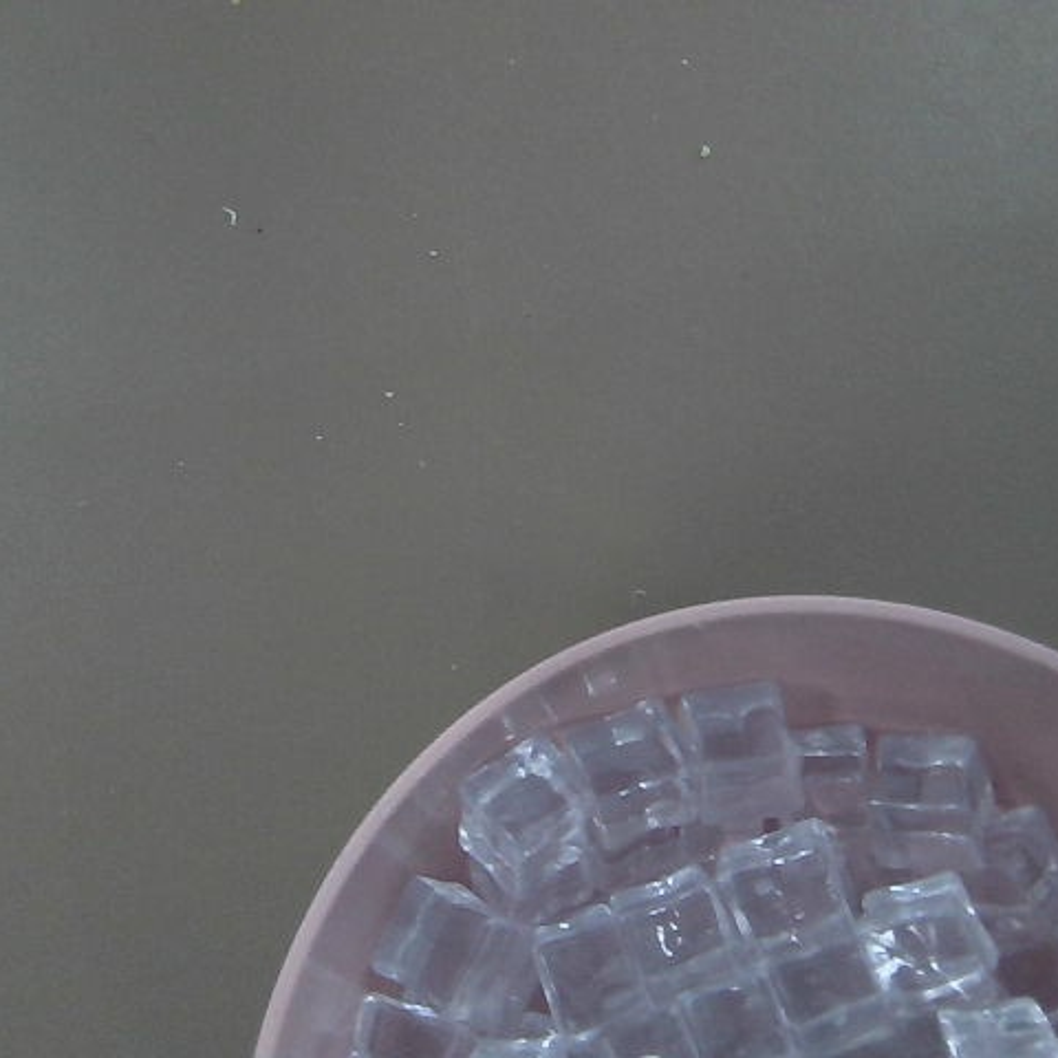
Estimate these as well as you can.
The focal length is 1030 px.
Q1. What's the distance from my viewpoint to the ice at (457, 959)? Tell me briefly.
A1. Looking through the camera, the ice at (457, 959) is about 21.0cm away.

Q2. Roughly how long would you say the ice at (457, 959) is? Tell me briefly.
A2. End to end, the ice at (457, 959) spans about 3.4cm.

